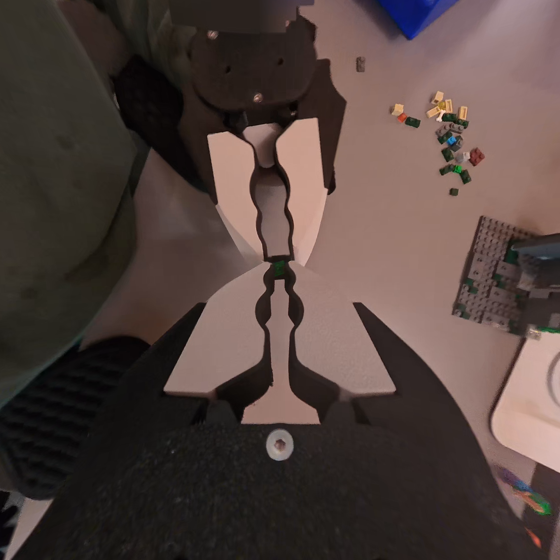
In camera coordinates, the surface at (x=393, y=193) has a depth of 28.6 cm.
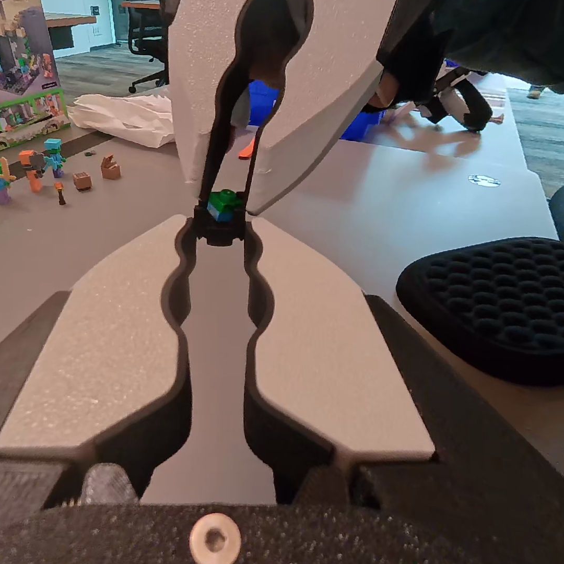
In camera coordinates, the surface at (x=21, y=76) has a depth of 52.4 cm.
